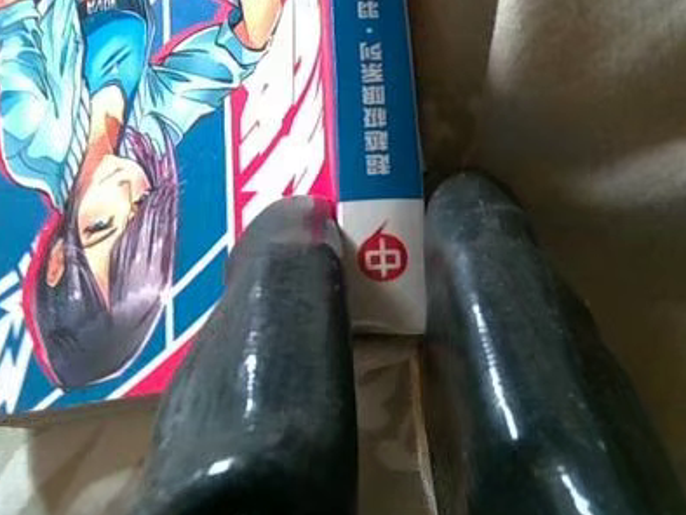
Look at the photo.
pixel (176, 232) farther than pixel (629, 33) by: 67 mm
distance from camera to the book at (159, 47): 157 mm
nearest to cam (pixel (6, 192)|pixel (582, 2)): Pixel (582, 2)
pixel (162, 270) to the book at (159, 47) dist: 52 mm
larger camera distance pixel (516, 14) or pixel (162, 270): Pixel (162, 270)
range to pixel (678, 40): 75 mm
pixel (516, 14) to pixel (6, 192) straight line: 159 mm
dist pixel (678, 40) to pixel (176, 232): 102 mm
